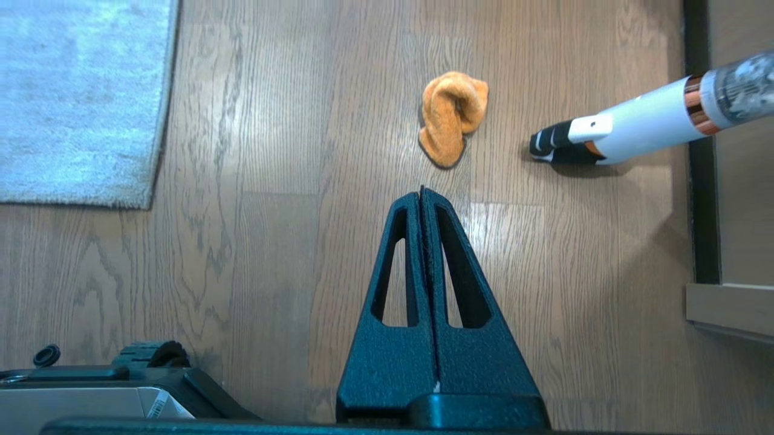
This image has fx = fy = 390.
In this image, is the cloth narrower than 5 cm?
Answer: no
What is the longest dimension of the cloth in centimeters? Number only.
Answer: 14.7
